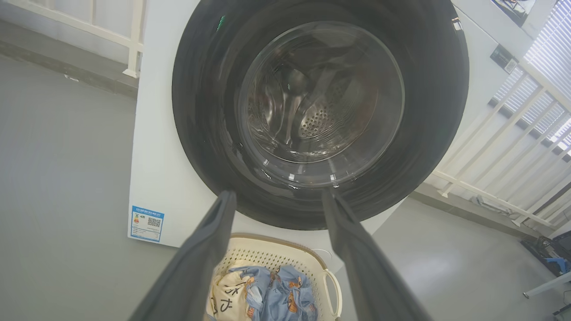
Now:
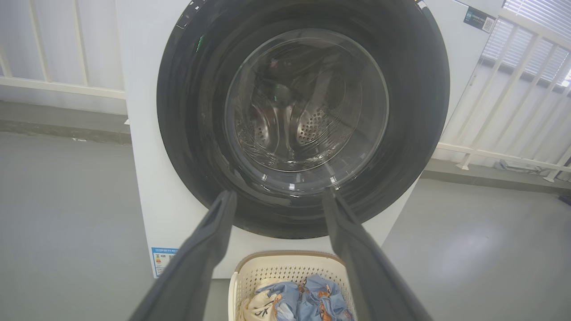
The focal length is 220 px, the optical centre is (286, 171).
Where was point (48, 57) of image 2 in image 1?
out of view
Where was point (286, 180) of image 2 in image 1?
[287, 169]
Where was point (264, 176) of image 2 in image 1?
[266, 161]
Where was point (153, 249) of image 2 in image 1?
[134, 208]
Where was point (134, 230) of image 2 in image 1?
[113, 185]
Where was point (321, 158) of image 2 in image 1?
[325, 153]
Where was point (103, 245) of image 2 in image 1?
[79, 193]
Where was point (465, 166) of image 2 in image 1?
[445, 194]
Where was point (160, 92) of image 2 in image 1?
[182, 49]
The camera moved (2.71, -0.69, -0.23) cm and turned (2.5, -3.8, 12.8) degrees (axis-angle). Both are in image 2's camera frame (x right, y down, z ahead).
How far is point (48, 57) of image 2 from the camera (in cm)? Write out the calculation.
In image 1: out of view, so can't triangulate
Depth by eye ~ 101.9 cm
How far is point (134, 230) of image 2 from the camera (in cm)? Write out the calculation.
In image 1: (113, 185)
Lens distortion: small
With the camera's turn undone = (113, 185) rotated by (-2.5, 3.8, -12.8) degrees = (142, 229)
Disparity in x = 142 - 134 = 8 px, too small to triangulate
Depth by eye ~ 68.7 cm
